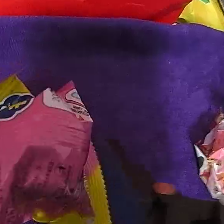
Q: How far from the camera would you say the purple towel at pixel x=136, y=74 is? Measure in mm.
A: 211 mm
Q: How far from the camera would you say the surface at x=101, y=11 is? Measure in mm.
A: 176 mm
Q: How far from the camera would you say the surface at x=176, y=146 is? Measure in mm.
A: 204 mm
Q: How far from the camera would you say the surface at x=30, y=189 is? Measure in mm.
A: 88 mm
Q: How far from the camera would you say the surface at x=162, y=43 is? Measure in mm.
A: 219 mm
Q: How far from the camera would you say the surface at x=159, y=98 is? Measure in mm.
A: 215 mm
